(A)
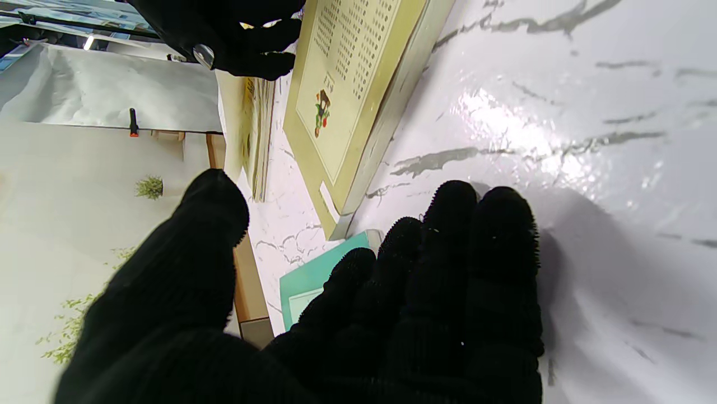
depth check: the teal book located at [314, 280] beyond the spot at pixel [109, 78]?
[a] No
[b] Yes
[a] No
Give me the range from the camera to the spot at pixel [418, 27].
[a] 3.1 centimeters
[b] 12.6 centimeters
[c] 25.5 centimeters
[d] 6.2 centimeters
[b] 12.6 centimeters
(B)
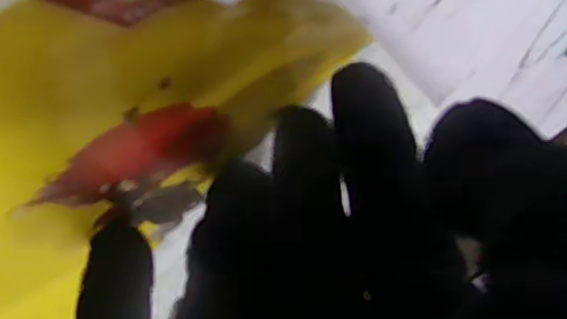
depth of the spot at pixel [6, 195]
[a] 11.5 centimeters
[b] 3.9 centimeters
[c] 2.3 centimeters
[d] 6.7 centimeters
[a] 11.5 centimeters
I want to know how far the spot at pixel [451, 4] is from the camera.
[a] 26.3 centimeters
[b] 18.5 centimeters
[b] 18.5 centimeters
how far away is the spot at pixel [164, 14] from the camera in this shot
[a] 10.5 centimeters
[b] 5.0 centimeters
[a] 10.5 centimeters
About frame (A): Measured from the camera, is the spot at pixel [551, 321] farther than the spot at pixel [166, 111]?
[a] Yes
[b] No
[b] No
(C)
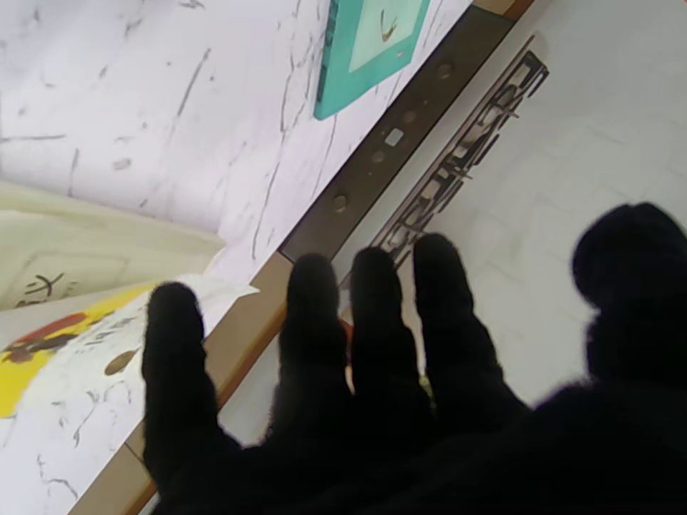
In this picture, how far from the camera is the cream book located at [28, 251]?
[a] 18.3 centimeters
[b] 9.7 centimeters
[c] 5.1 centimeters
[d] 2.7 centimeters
[a] 18.3 centimeters
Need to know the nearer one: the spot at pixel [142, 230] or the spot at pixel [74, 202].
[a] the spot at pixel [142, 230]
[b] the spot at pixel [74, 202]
[b] the spot at pixel [74, 202]
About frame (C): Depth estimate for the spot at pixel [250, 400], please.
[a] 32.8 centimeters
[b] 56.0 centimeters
[b] 56.0 centimeters
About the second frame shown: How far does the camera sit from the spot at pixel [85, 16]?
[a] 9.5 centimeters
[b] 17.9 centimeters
[a] 9.5 centimeters
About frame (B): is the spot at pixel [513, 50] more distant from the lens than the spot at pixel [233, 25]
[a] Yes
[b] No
[a] Yes
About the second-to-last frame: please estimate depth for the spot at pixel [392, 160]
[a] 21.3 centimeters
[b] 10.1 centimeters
[b] 10.1 centimeters
